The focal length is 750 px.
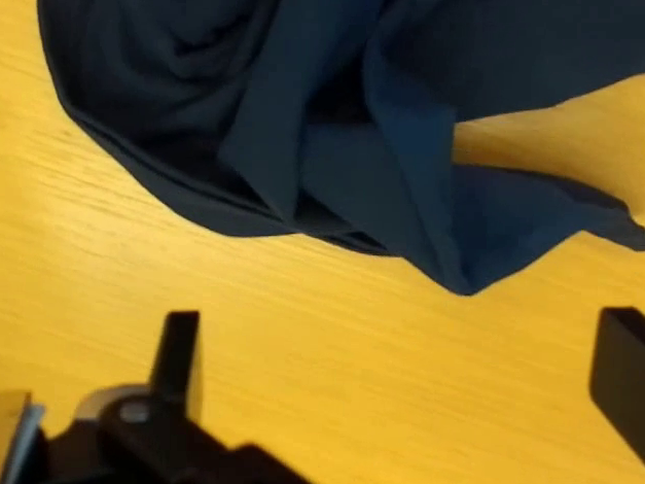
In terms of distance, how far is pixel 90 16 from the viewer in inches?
12.43

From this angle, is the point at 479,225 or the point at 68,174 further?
the point at 68,174

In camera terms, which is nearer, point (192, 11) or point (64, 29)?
point (192, 11)

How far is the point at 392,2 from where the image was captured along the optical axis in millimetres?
298

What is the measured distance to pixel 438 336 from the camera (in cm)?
38.0

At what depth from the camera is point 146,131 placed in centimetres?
33.1

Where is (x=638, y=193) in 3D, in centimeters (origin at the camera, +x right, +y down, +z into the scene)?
(13.8, -2.1, 34.2)

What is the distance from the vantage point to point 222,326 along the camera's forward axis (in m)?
0.39

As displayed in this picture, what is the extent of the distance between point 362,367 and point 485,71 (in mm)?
162

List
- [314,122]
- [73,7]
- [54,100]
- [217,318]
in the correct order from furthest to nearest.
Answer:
[217,318] → [54,100] → [73,7] → [314,122]

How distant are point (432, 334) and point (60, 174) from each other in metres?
0.20

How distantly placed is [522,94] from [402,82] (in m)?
0.06

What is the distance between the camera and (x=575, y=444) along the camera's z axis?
0.40 meters

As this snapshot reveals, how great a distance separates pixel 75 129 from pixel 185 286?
0.309 ft

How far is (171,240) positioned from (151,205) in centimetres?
2.0

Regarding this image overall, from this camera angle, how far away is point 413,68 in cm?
31.2

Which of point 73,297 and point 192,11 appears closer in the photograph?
point 192,11

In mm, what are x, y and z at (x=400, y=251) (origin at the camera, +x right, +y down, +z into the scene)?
(28, 4, 274)

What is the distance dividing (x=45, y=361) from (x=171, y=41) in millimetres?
202

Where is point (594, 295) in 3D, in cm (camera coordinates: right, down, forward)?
(12.7, 2.5, 36.4)

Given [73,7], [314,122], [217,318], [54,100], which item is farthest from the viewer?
[217,318]

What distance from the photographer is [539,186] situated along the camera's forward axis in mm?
296

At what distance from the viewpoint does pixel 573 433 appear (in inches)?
15.66
